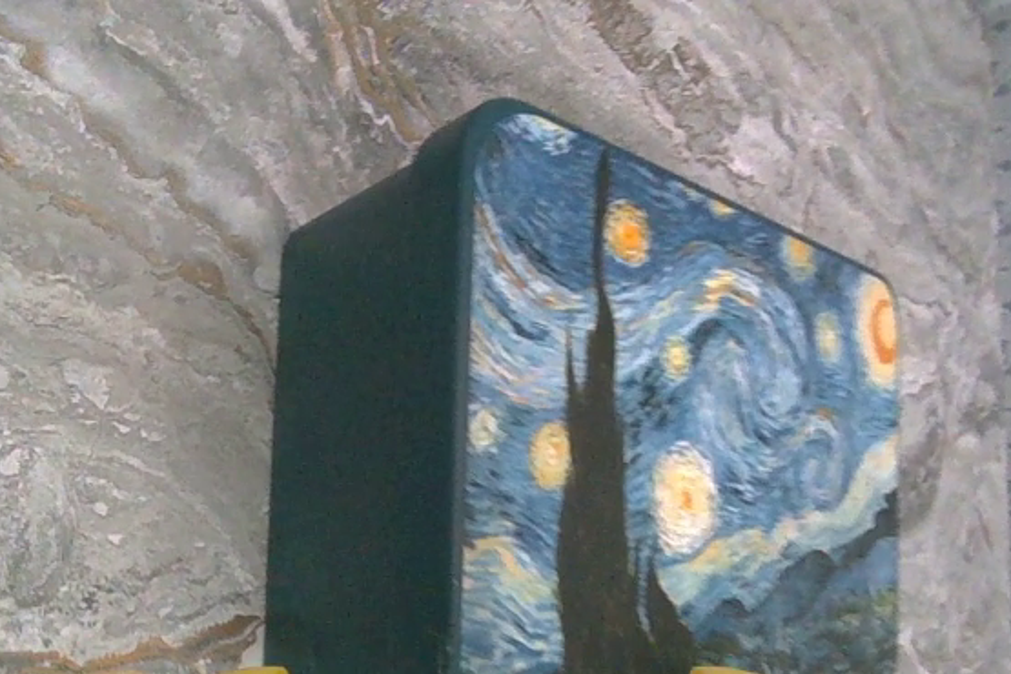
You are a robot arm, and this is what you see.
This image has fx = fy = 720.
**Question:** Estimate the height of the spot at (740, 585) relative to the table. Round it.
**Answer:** Approx. 3 inches.

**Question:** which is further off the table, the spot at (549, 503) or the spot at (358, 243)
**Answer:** The spot at (549, 503).

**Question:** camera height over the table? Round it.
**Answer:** Approx. 6 inches.

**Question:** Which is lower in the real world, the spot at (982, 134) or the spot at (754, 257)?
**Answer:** The spot at (982, 134).

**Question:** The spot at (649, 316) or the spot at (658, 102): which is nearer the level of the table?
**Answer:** The spot at (658, 102).

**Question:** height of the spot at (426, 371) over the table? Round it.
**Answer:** Approx. 3 inches.

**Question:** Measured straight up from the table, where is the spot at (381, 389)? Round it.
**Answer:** Approx. 2 inches.

